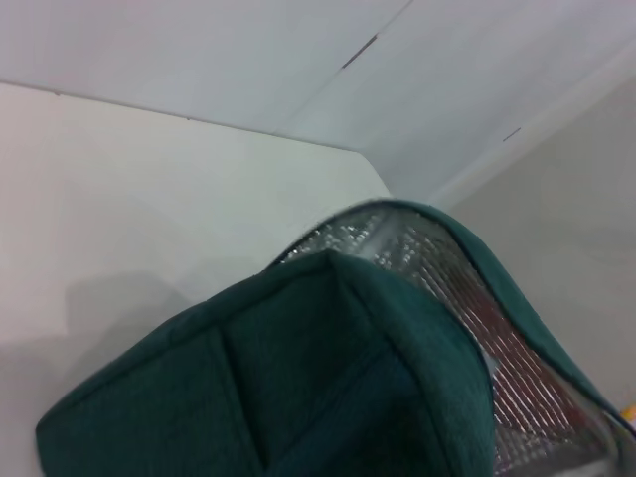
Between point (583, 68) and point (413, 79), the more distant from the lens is point (583, 68).
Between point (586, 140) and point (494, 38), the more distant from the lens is point (586, 140).
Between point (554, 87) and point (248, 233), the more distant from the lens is point (554, 87).
